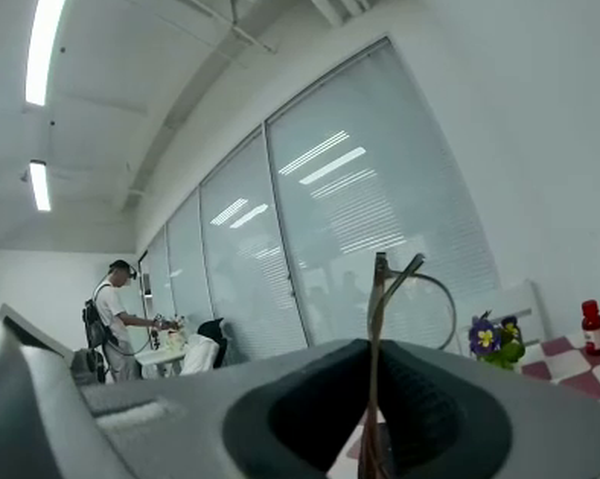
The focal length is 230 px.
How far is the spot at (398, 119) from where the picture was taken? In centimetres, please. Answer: 99.4 centimetres
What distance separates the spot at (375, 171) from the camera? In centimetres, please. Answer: 107.3 centimetres
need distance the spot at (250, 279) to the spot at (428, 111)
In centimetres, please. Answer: 154.1 centimetres
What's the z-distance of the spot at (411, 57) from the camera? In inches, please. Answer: 36.1 inches
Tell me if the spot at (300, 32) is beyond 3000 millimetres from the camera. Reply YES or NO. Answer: NO
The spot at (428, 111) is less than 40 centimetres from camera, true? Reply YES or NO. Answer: NO
